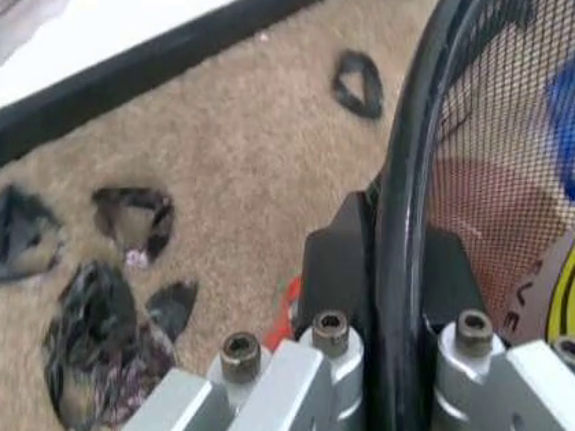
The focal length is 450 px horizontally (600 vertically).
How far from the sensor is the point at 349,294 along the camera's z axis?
0.335ft

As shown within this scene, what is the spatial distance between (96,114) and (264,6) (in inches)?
7.02

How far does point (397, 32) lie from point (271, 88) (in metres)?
0.183

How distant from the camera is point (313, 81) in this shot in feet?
1.636

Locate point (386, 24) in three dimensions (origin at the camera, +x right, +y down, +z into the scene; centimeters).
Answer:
(12.4, -17.9, 54.7)

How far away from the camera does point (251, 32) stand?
48.1 cm

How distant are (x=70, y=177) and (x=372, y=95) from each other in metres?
0.318

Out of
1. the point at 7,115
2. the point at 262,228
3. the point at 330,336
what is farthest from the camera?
the point at 262,228

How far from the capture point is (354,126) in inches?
19.73

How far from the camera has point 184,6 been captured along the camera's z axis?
0.392 meters

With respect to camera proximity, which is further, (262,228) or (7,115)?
(262,228)

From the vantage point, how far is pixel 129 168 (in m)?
0.424

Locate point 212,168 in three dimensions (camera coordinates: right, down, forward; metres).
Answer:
(-0.071, -0.035, 0.445)

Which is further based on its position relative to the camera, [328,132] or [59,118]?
[328,132]

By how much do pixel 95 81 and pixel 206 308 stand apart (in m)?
0.172

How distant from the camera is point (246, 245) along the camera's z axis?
43.6 cm

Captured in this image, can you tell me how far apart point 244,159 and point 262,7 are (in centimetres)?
11.9

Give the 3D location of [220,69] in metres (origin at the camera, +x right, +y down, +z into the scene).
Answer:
(-0.067, -0.113, 0.470)

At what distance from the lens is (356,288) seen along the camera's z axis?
10.3 centimetres

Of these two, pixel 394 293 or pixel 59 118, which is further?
pixel 59 118

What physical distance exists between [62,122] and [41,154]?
28mm

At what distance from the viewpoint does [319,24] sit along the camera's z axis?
0.517 meters

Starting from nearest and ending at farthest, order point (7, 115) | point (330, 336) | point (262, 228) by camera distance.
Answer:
1. point (330, 336)
2. point (7, 115)
3. point (262, 228)
